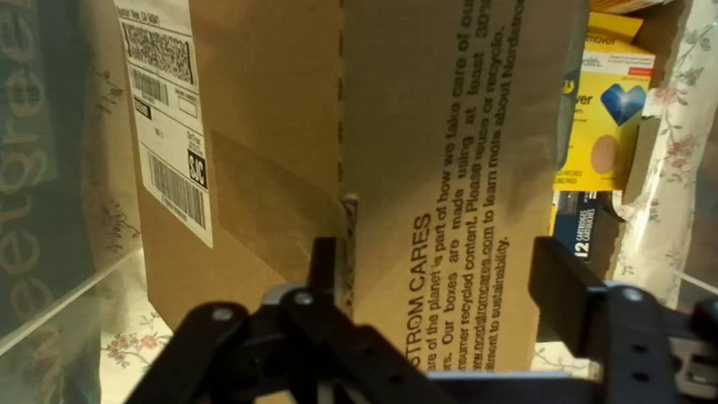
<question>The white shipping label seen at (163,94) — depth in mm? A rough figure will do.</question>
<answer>271mm</answer>
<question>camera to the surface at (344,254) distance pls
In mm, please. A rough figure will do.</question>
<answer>169mm</answer>
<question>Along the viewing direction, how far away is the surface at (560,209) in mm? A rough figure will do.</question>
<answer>362mm</answer>
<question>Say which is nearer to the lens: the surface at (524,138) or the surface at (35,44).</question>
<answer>The surface at (524,138)</answer>
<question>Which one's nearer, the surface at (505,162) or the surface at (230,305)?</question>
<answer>The surface at (230,305)</answer>
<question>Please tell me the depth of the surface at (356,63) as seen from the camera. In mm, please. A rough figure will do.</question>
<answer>147mm</answer>
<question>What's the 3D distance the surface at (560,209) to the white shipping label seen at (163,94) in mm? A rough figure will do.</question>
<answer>274mm</answer>
